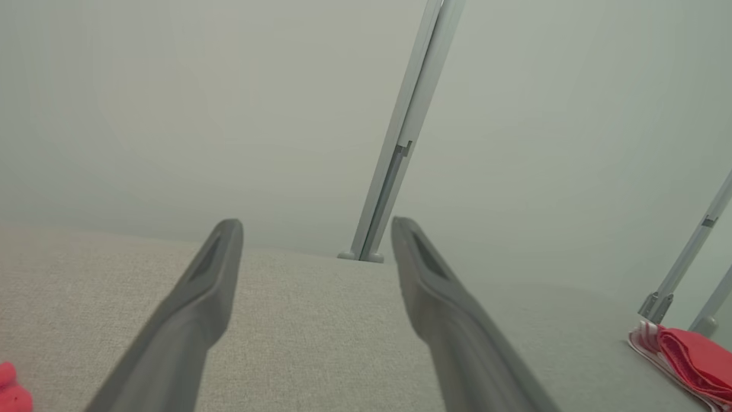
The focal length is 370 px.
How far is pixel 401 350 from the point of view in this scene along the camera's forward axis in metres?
0.340

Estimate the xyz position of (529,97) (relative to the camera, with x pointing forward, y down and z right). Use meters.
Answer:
(0.809, -0.224, 0.334)

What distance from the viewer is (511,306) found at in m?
0.506

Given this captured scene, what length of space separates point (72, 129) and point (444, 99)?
666 millimetres

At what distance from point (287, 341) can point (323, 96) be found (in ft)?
1.570

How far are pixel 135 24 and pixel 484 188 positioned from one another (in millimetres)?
736

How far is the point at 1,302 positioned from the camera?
24.6 centimetres

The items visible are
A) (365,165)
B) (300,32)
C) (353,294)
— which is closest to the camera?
(353,294)

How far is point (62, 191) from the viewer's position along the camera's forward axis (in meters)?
0.571

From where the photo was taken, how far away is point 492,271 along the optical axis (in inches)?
37.71

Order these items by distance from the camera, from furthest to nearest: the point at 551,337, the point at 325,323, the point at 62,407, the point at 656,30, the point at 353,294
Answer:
1. the point at 656,30
2. the point at 551,337
3. the point at 353,294
4. the point at 325,323
5. the point at 62,407

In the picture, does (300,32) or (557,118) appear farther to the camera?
(557,118)

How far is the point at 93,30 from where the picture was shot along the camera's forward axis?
506 mm

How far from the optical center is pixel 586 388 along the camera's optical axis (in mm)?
379

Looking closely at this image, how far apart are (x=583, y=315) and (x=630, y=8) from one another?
649 millimetres

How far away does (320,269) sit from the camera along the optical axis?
0.451 metres

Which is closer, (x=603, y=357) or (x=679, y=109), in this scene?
(x=603, y=357)

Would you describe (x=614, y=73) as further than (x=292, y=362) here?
Yes

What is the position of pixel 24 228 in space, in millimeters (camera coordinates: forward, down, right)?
(352, 24, -362)

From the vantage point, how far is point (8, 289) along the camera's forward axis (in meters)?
0.260

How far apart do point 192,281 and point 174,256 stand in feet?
1.142

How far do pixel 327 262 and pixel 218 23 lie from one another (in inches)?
16.31

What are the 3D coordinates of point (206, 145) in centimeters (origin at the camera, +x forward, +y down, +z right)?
(62.9, -10.6, -28.0)
